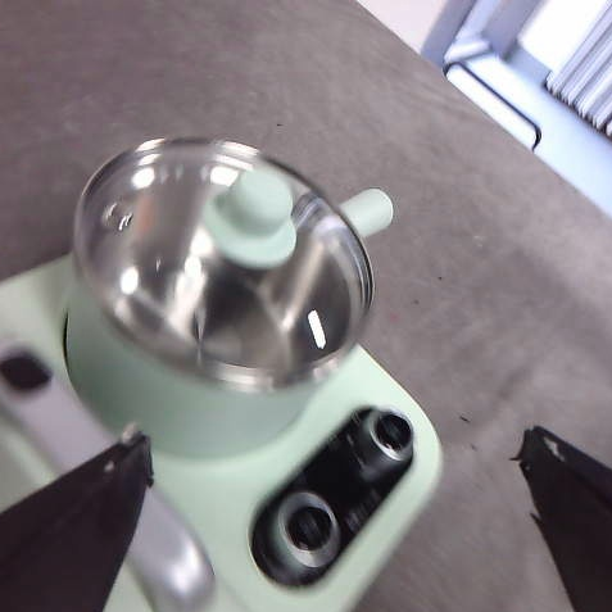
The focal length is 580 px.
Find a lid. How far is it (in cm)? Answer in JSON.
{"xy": [216, 257], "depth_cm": 28.7}
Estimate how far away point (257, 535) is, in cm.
30.6
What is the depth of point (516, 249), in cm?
68.6
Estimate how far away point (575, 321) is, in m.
0.647
